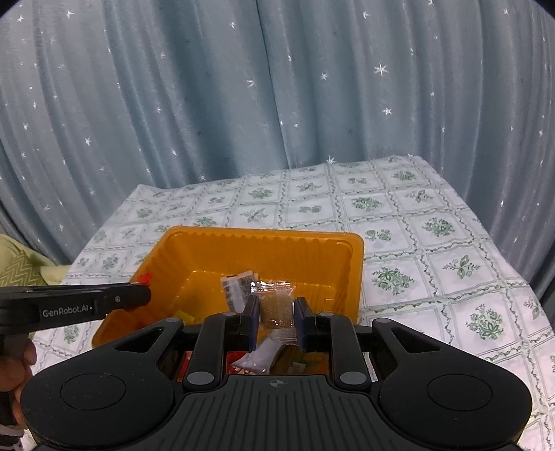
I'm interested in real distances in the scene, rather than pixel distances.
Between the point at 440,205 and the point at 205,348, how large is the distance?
1.473 ft

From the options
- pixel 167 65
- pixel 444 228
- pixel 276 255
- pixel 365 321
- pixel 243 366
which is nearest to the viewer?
pixel 243 366

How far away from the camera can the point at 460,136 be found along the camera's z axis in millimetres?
583

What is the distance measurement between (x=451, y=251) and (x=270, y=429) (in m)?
0.36

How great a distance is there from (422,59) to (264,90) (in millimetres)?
391

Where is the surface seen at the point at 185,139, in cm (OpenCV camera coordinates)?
(-24.7, -23.3, 64.8)

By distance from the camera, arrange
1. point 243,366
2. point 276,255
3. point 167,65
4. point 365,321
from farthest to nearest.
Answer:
point 167,65, point 276,255, point 365,321, point 243,366

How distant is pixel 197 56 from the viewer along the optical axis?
543mm

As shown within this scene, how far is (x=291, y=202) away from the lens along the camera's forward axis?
491 mm

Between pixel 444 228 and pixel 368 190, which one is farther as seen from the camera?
pixel 368 190

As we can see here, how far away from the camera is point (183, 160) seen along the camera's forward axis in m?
0.68

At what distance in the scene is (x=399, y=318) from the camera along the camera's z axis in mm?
256

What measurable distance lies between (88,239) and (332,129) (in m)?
0.98

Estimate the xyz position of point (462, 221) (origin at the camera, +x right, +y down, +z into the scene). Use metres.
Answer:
(0.298, -0.010, 0.346)

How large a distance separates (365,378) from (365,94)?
0.61 m

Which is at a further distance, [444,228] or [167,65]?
[167,65]

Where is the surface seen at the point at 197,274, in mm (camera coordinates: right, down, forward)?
(-120, 72, 373)

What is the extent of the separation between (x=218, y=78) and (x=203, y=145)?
8.33 inches

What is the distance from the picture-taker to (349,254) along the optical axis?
10.71 inches

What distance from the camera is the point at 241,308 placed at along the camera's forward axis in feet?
0.91

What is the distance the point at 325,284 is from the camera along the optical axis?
12.22 inches

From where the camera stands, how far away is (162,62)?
0.50m

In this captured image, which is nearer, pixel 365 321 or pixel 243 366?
pixel 243 366
